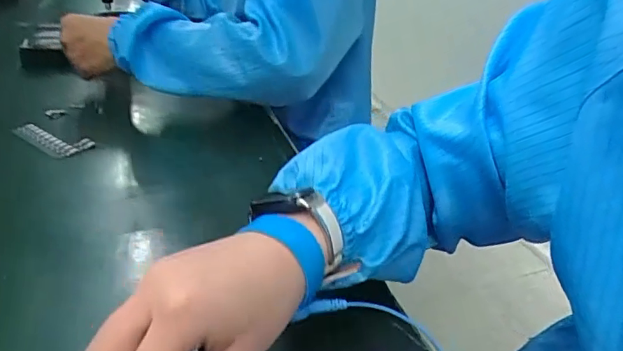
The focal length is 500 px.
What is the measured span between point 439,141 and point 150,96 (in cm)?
45.5

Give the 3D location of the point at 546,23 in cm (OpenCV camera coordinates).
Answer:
(12.4, -8.0, 26.4)

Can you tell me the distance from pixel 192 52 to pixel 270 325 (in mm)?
402

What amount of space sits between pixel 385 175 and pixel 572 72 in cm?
11.5

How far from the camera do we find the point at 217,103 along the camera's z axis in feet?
2.07

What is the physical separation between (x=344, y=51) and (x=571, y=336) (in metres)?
0.40

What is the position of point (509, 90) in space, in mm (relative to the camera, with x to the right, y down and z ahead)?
(112, -48, 282)

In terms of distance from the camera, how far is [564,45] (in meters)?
0.25

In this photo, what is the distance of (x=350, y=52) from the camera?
64.1cm

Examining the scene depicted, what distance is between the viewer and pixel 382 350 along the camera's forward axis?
0.988ft

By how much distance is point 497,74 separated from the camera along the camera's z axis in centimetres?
29.9

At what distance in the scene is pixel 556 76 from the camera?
254mm

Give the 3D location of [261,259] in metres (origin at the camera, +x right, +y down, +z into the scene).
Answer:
(-0.026, 0.043, 0.256)

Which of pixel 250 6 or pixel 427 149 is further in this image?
pixel 250 6

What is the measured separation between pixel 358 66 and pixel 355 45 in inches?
2.10

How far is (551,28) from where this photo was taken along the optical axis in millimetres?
259

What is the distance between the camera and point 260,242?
10.34 inches

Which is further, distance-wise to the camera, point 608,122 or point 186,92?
point 186,92

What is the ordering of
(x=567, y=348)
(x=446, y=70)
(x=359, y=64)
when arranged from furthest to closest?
(x=446, y=70)
(x=359, y=64)
(x=567, y=348)

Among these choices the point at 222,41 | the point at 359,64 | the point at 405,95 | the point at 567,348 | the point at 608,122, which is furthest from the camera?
the point at 405,95

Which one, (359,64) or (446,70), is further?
(446,70)

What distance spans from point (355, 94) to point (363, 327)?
0.47 m

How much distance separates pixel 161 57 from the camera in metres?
0.57
